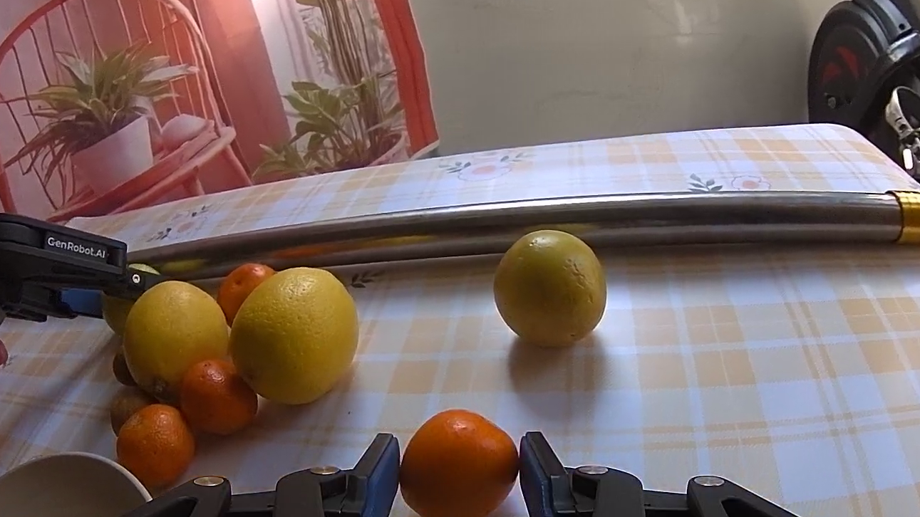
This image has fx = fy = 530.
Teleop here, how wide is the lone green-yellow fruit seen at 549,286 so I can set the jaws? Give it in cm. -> 4.6
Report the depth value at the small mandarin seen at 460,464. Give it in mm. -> 132
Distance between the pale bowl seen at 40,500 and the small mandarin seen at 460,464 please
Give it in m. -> 0.216
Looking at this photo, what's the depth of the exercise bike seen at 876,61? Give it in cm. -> 64.9
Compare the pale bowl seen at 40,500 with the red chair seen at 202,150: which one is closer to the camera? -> pale bowl
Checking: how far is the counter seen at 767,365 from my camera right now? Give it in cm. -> 19.2
